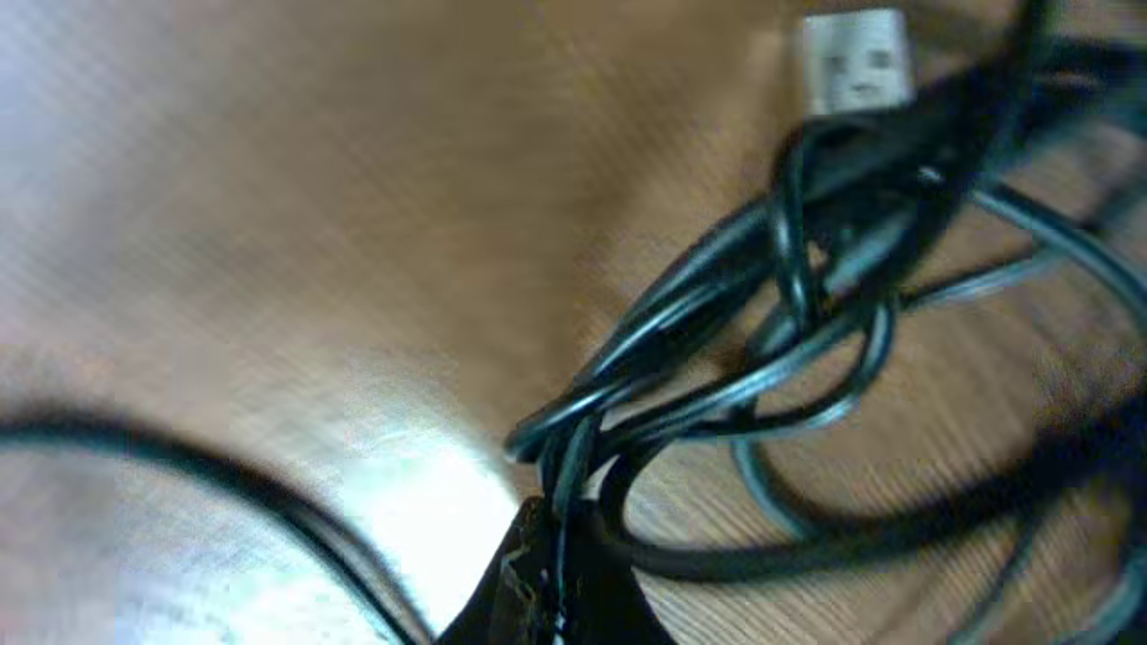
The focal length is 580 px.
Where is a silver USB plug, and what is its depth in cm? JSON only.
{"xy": [857, 58], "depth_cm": 7.6}
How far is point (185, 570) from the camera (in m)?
0.094
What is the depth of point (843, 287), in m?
0.087
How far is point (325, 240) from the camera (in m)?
0.075
